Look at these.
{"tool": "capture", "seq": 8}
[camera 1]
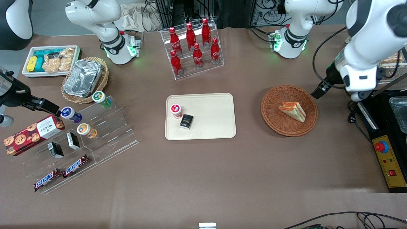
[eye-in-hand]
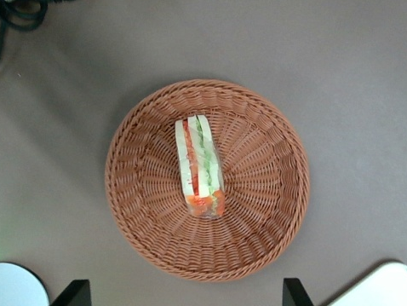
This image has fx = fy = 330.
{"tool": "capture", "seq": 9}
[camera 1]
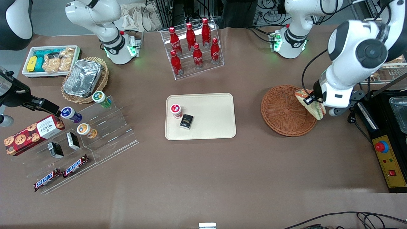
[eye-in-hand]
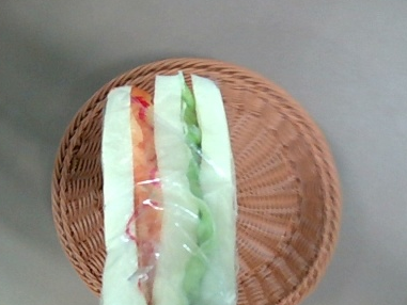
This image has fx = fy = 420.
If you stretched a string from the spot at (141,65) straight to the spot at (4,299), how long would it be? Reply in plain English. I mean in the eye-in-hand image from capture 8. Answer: The distance separating the spot at (141,65) and the spot at (4,299) is roughly 44 cm.
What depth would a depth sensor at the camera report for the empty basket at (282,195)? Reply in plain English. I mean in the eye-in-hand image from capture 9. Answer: The depth of the empty basket at (282,195) is 44 cm.
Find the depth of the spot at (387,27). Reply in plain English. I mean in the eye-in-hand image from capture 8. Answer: The distance between the camera and the spot at (387,27) comes out to 45 cm.
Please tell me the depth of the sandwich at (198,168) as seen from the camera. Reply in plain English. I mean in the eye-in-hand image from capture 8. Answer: The z-distance from the camera to the sandwich at (198,168) is 42 cm.
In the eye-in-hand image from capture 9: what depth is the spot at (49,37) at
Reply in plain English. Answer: The camera is separated from the spot at (49,37) by 46 cm.
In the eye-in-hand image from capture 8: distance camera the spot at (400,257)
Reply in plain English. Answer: From the lens, the spot at (400,257) is about 49 cm away.
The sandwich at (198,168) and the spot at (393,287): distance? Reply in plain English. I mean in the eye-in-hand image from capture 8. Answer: As the crow flies, the sandwich at (198,168) to the spot at (393,287) is 37 cm.
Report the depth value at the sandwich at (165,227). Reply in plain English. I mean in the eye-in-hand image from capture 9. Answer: The distance from the camera to the sandwich at (165,227) is 13 cm.
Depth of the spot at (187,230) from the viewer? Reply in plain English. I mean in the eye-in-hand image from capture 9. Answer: In camera coordinates, the spot at (187,230) has a depth of 13 cm.
